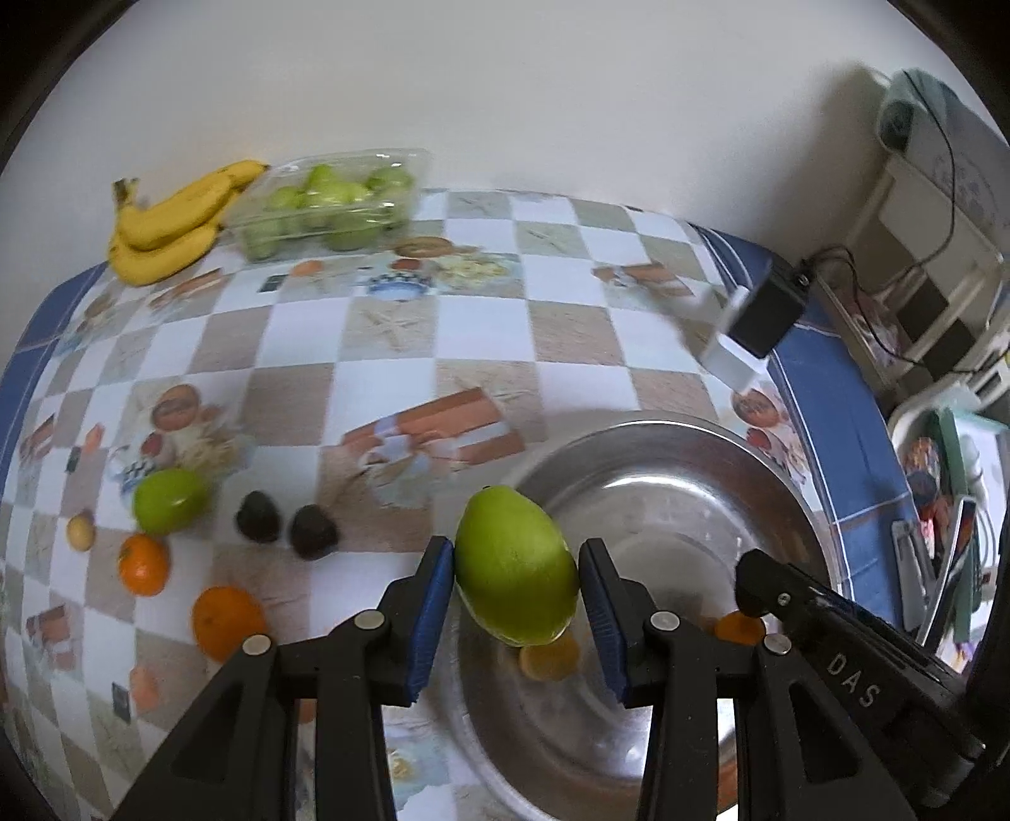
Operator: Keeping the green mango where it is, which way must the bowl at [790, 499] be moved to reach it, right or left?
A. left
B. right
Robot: A
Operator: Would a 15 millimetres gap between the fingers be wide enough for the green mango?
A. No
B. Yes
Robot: A
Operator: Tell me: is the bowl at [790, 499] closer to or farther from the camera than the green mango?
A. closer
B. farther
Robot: B
